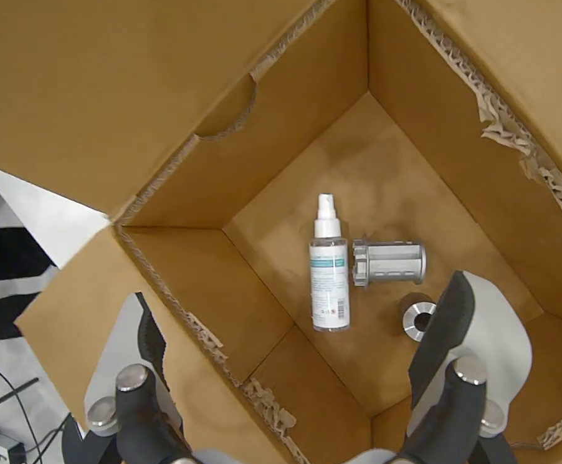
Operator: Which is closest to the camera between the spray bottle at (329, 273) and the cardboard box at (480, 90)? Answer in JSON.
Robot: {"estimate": "cardboard box"}
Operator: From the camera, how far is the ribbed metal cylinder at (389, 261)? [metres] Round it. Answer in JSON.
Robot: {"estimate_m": 0.27}
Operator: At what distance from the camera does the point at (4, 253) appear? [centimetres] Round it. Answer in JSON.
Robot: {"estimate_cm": 74}
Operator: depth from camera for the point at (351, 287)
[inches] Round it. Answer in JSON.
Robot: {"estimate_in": 13}
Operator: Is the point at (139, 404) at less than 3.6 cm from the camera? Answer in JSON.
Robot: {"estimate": false}
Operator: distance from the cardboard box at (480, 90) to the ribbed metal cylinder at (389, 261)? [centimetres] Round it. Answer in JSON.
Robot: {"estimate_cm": 16}
